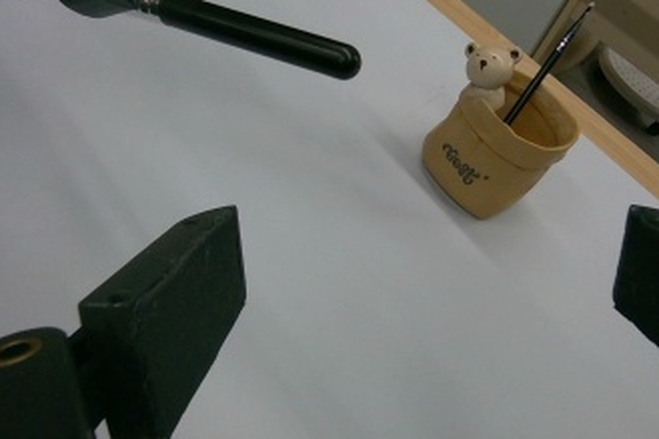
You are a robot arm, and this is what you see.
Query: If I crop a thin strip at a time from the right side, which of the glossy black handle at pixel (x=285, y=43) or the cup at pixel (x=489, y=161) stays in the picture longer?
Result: the glossy black handle
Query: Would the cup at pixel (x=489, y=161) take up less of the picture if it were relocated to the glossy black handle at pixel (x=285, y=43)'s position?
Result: no
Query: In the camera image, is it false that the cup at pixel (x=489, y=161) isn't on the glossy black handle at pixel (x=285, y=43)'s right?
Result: yes
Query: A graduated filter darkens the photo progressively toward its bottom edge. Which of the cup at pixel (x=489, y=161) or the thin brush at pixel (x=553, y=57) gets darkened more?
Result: the cup
